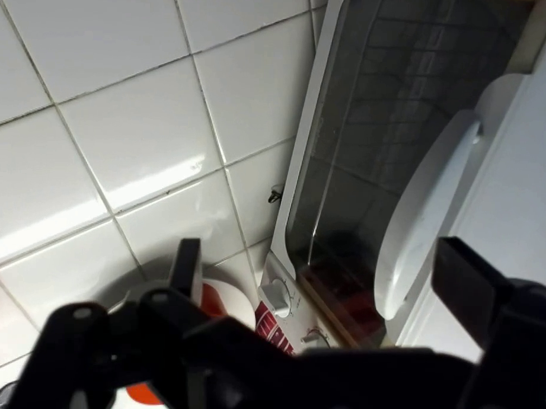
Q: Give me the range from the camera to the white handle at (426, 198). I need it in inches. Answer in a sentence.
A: The white handle at (426, 198) lies at roughly 9.5 inches from the camera.
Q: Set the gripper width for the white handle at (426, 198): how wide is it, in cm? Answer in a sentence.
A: Side to side, the width of the white handle at (426, 198) is about 2.7 centimetres.
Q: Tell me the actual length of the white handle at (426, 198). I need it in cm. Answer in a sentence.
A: Along its longest axis, the white handle at (426, 198) measures 14.1 centimetres.
